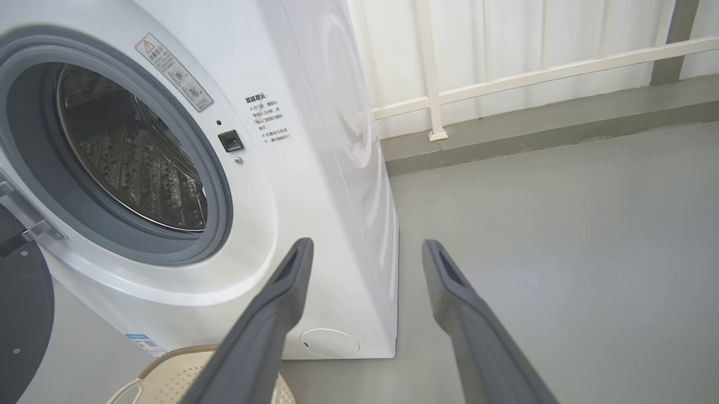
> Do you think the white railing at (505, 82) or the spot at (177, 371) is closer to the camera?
the spot at (177, 371)
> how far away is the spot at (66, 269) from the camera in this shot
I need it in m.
approximately 0.444 m
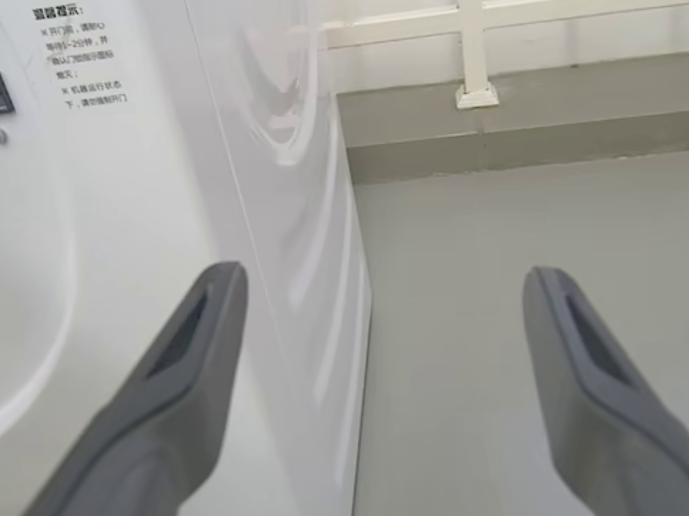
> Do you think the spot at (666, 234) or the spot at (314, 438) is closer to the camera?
the spot at (314, 438)
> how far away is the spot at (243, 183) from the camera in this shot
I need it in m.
approximately 0.392 m
